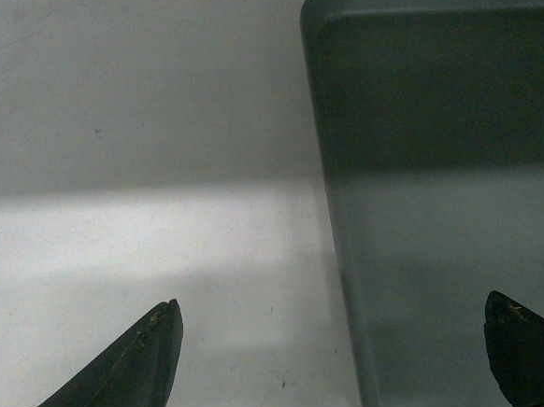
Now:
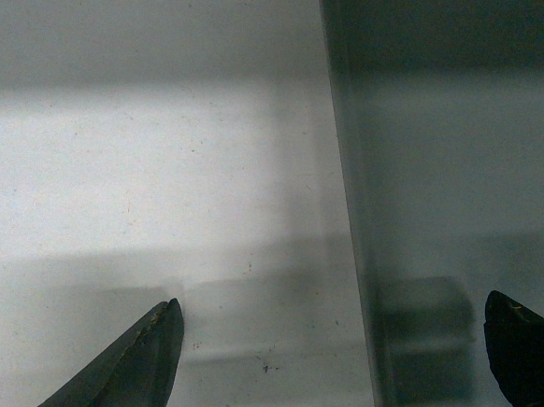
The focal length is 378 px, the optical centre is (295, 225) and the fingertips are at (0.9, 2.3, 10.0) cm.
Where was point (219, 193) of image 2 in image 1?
[248, 259]
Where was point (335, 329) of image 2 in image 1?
[335, 355]
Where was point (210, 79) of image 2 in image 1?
[243, 180]
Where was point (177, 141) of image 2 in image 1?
[220, 221]
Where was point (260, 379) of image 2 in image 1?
[279, 393]
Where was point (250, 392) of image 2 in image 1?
[272, 402]
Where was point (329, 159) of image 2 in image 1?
[327, 232]
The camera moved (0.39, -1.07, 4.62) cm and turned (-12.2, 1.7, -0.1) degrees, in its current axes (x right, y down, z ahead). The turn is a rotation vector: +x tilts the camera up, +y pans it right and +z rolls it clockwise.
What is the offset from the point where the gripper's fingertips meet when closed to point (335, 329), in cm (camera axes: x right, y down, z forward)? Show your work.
Match in image 1: (335, 355)
Lens distortion: small
Corrected for the turn = (335, 355) rotated by (12.2, -1.7, 0.1) degrees = (322, 270)
Parallax in y = 270 - 329 = -59 px
Pixels from centre = 270 - 225 = 45 px
Depth = (focal length * move down - pixels from centre * move ahead) / parallax = (378 * (-1.07) - 45 * 4.62) / (-59) = (-404.46 - 207.9) / (-59) = -612.36 / (-59) = 10.4 cm
Right of the camera = (x - centre x) * depth / focal length = (335 - 295) * 10.4 / 378 = 1.1 cm
Down from the camera = (y - centre y) * depth / focal length = (329 - 225) * 10.4 / 378 = 2.9 cm
From the fingertips = (right, down, depth) - fingertips = (1.1, 2.9, 10.4) - (0.9, 2.3, 10.0) = (0.2, 0.6, 0.4) cm
If I closed now, would that point be between the fingertips? yes
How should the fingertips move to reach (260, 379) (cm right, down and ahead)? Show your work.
Match in image 1: (279, 393)
Lens distortion: small
Corrected for the turn = (279, 393) rotated by (12.2, -1.7, 0.1) degrees = (269, 304)
Parallax in y = 304 - 379 = -75 px
Pixels from centre = 304 - 225 = 79 px
Depth = (focal length * move down - pixels from centre * move ahead) / parallax = (378 * (-1.07) - 79 * 4.62) / (-75) = (-404.46 - 364.98) / (-75) = -769.44 / (-75) = 10.3 cm
Right of the camera = (x - centre x) * depth / focal length = (260 - 295) * 10.3 / 378 = -1.0 cm
Down from the camera = (y - centre y) * depth / focal length = (379 - 225) * 10.3 / 378 = 4.2 cm
From the fingertips = (right, down, depth) - fingertips = (-1.0, 4.2, 10.3) - (0.9, 2.3, 10.0) = (-1.9, 1.9, 0.3) cm
If I closed now, would that point be between the fingertips? no
